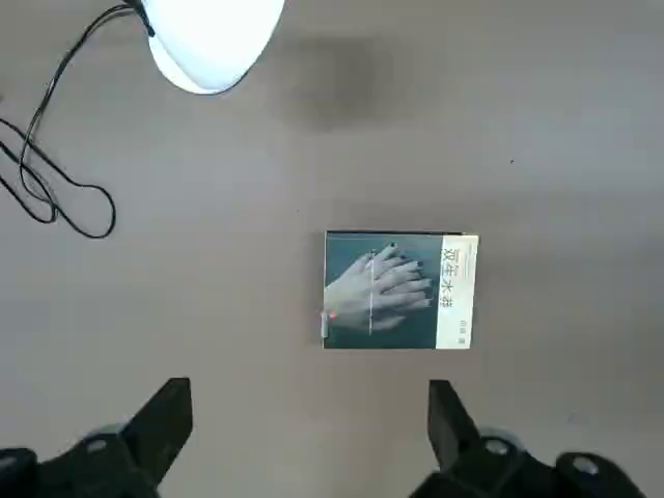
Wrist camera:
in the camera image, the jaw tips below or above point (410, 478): Above.
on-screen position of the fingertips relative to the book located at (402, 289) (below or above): Below.
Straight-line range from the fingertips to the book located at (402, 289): 41.6cm.
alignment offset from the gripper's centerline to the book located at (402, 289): 9.6cm right; 4.9cm down.
